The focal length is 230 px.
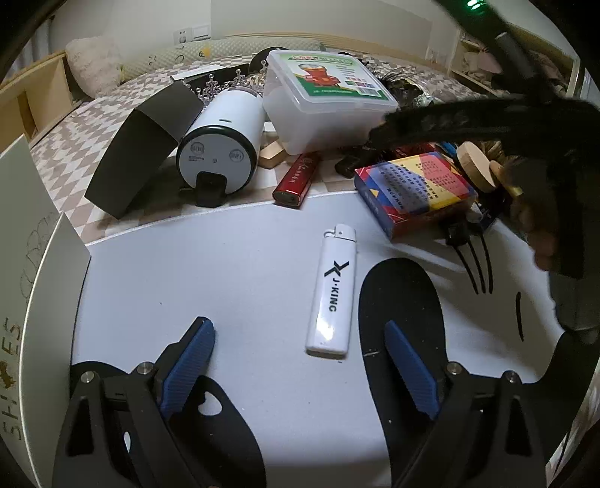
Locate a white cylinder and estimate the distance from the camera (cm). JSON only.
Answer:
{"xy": [221, 139], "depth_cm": 13.4}

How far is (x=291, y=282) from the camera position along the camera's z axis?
129mm

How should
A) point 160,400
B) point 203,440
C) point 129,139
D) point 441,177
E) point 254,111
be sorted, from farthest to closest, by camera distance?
point 254,111 → point 441,177 → point 129,139 → point 203,440 → point 160,400

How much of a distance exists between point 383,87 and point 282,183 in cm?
13.9

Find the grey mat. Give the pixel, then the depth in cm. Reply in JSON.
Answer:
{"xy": [210, 270], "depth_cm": 13.1}

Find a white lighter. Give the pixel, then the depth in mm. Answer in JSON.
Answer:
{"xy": [332, 297], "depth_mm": 116}

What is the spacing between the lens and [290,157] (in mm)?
203

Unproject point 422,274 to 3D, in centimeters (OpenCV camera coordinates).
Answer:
(8.2, 1.1, 13.5)

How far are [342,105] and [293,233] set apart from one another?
4.12 inches

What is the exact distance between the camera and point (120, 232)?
148mm

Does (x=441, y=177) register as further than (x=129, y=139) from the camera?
Yes

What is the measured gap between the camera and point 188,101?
0.153 metres

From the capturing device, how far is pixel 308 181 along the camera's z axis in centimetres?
17.2

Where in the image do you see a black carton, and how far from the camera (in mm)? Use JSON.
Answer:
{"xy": [139, 150], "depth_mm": 118}

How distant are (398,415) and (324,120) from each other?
196 mm

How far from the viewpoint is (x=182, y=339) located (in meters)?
0.088

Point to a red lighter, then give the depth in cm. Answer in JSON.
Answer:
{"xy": [296, 180], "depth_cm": 16.7}

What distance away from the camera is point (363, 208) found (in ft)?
0.546

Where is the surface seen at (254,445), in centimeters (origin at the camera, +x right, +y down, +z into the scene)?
(-2.0, 8.5, 7.8)

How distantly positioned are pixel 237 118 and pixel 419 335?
18.9 cm

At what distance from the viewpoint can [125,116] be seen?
1.010 feet

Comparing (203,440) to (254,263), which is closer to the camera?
(203,440)
